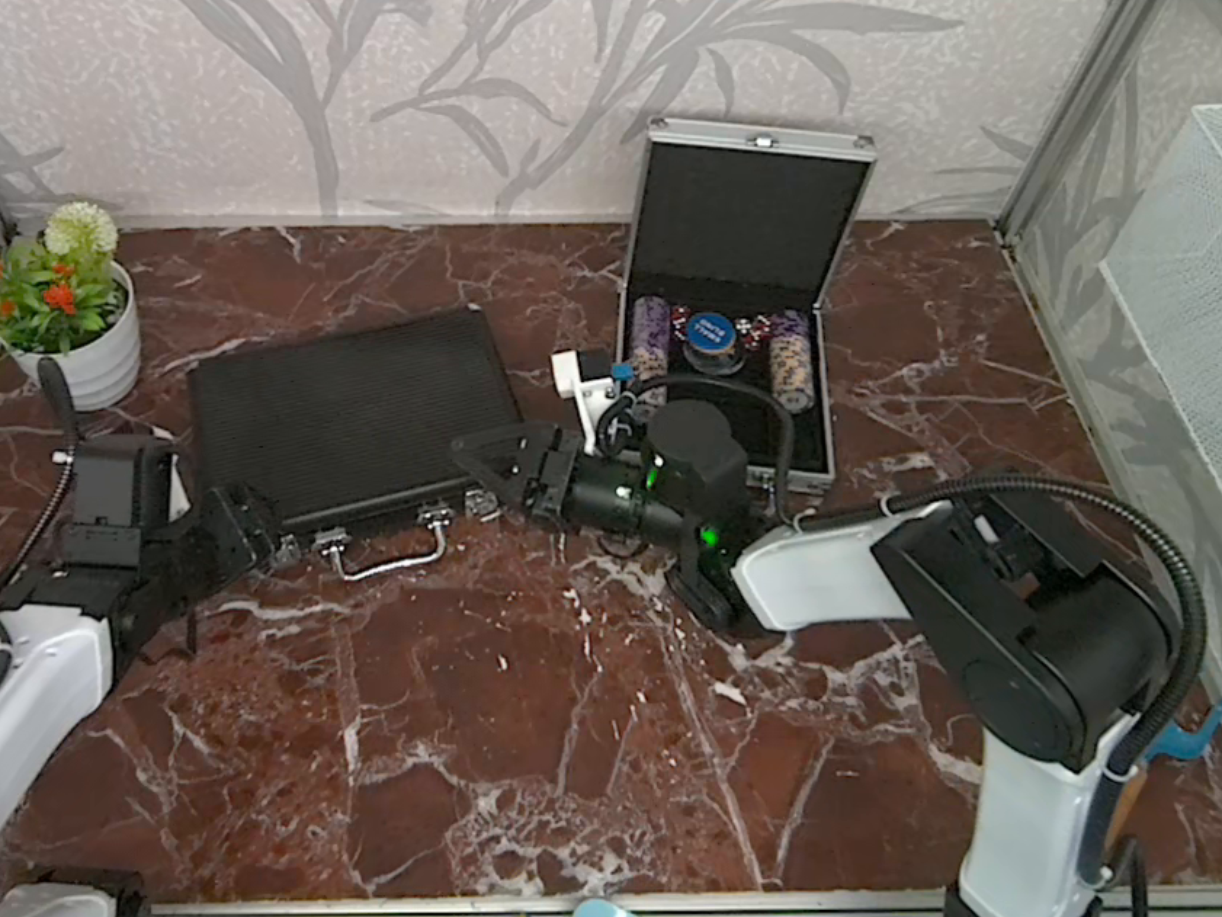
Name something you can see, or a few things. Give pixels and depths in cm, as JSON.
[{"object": "black poker case", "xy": [374, 425], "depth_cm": 100.1}]
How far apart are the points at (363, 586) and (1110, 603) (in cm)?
59.7
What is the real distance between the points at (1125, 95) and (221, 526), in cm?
97.9
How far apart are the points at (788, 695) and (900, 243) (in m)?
0.569
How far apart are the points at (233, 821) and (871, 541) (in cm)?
53.6
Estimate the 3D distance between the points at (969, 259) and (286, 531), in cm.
81.6
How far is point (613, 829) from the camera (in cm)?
82.0
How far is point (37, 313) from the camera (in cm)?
94.6
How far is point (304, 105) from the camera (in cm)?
114.7
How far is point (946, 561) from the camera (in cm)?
53.5
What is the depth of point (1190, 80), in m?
0.988
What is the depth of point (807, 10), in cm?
106.6
